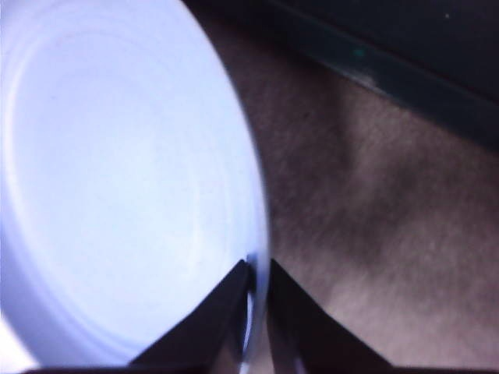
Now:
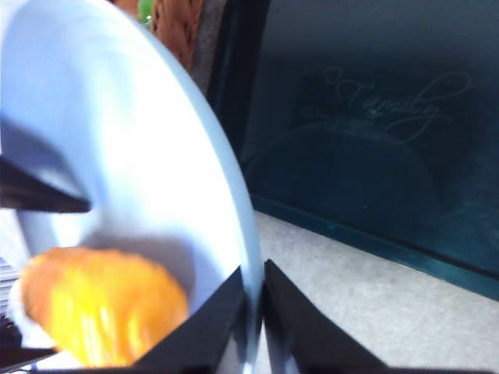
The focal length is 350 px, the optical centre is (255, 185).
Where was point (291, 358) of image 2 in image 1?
on the gripper
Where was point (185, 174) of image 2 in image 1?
out of view
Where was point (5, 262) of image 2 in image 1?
out of view
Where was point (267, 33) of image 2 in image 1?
out of view
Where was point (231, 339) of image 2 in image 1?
on the gripper
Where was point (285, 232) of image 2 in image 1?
[246, 63]
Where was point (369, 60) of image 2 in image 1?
out of view
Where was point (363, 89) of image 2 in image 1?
out of view
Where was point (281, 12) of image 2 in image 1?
out of view
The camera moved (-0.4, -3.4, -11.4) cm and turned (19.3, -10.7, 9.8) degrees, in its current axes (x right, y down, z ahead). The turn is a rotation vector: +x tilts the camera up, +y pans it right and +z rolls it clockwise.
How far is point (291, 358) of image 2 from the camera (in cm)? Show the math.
In image 1: it moves with the camera, so can't triangulate
Depth ~ 7.3 cm
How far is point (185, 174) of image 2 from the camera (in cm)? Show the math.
In image 1: out of view, so can't triangulate
Depth ~ 12.9 cm
